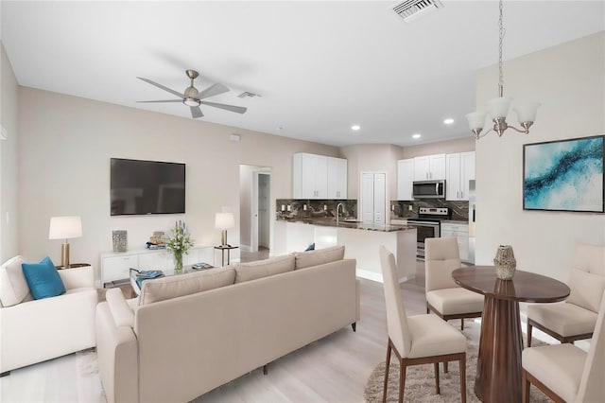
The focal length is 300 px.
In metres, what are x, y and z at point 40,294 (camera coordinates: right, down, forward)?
(-2.18, 0.77, 2.49)

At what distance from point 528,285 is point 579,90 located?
1941 mm

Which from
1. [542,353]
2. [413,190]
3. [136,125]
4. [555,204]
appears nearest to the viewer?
[542,353]

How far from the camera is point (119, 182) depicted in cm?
468

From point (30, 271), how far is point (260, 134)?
4710mm

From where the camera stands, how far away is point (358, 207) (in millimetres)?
8023

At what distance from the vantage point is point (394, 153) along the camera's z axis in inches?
309

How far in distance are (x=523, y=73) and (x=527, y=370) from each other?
272 centimetres

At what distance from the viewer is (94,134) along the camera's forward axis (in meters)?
4.46

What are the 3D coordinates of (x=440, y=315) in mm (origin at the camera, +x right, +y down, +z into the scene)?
(1221, 1005, 2639)

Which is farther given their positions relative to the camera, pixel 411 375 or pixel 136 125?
pixel 136 125

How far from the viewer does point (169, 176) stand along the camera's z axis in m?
5.19

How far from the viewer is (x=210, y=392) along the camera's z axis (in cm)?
214

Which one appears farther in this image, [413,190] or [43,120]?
[413,190]

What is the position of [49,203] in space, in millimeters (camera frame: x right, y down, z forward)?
(-3460, 32, 4094)

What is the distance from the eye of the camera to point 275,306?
236cm

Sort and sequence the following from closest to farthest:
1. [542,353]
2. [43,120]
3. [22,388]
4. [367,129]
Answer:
1. [542,353]
2. [22,388]
3. [43,120]
4. [367,129]

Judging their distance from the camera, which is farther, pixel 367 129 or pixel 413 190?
pixel 413 190

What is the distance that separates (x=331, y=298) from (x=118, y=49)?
10.3 ft

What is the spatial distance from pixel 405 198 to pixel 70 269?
688cm

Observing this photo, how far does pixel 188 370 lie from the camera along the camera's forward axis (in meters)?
1.87

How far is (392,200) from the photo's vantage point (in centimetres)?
787

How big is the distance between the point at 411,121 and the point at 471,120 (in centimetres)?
344
